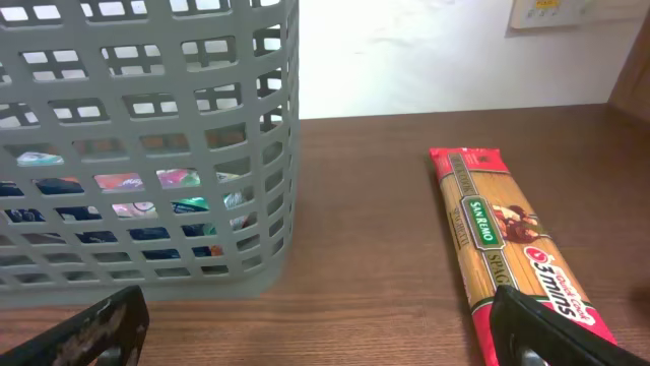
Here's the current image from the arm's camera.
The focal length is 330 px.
From the lens, the surface at [562, 120] is about 56.2 cm away.
From the camera's viewpoint, the farther of the surface at [51, 350] and the surface at [272, 168] is the surface at [272, 168].
The depth of the surface at [512, 341] is 8.0 cm.
